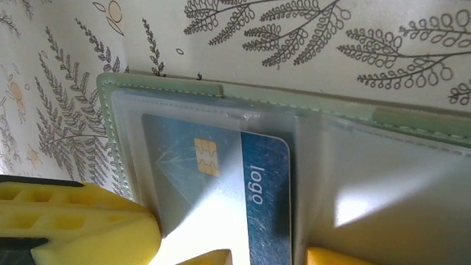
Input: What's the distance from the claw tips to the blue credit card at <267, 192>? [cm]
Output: 2.1
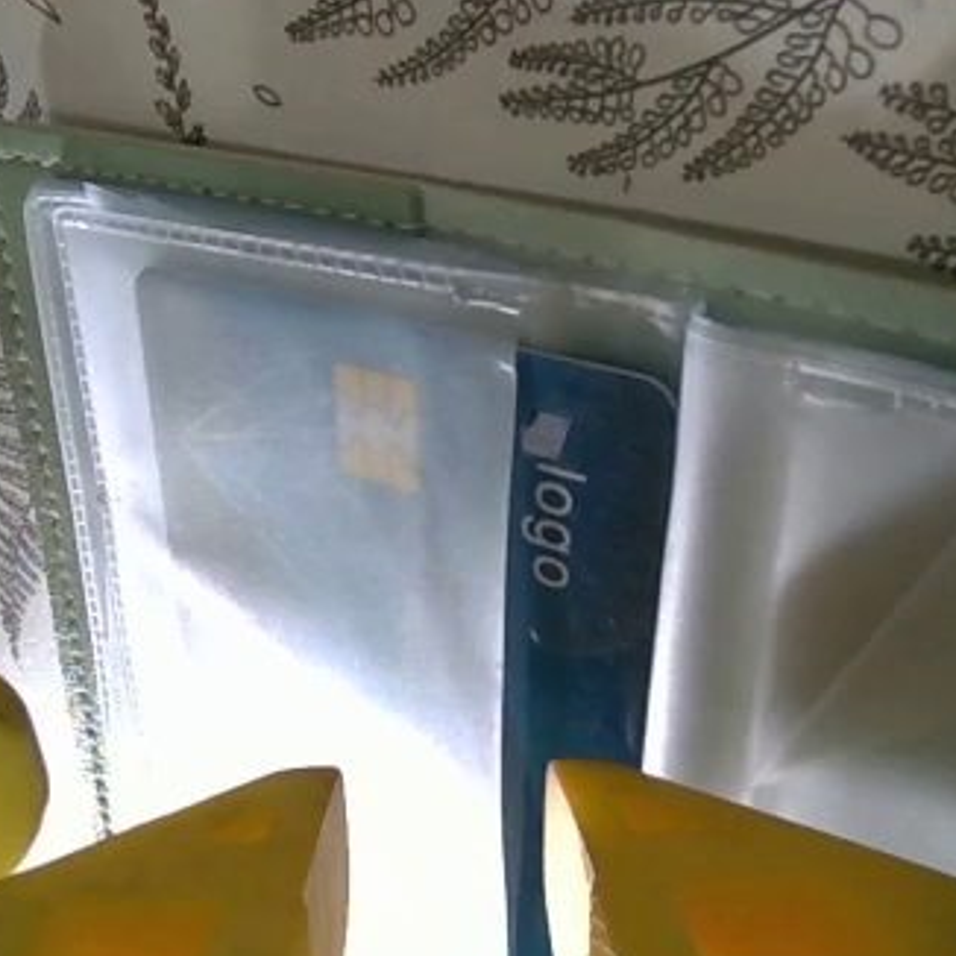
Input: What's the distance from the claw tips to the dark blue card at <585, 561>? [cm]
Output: 2.4
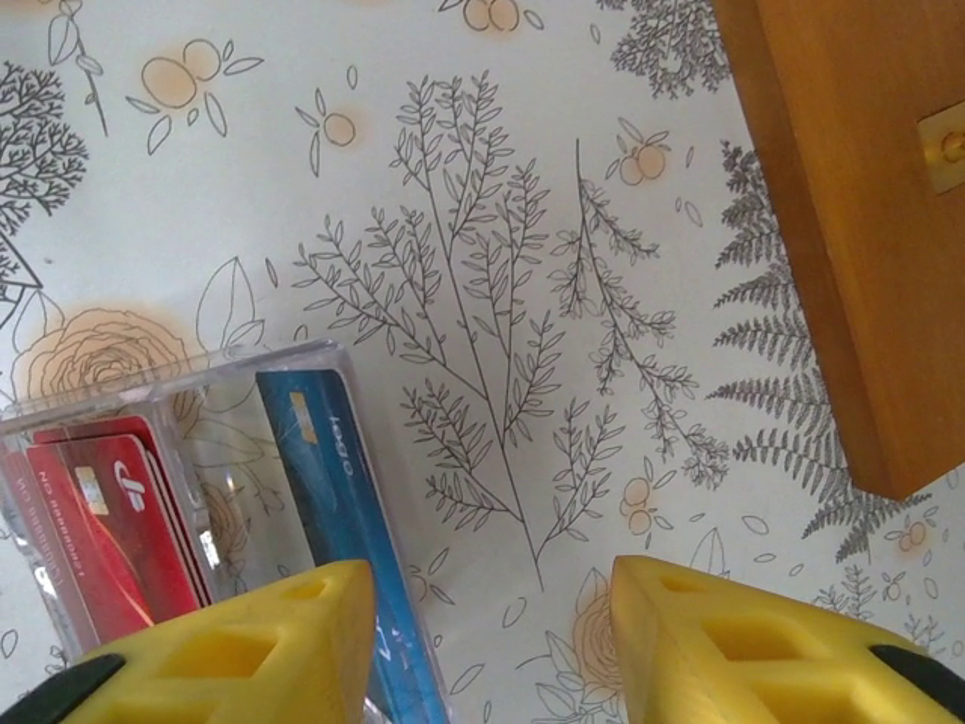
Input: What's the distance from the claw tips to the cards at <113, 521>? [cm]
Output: 8.4
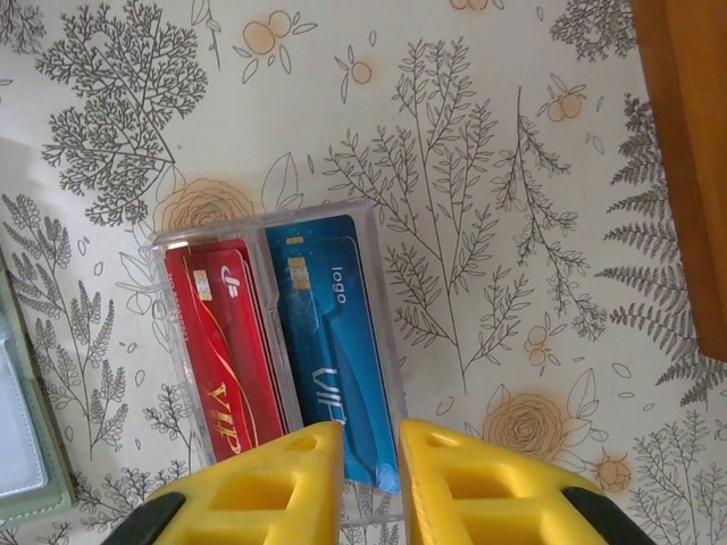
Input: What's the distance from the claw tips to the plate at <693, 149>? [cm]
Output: 19.3
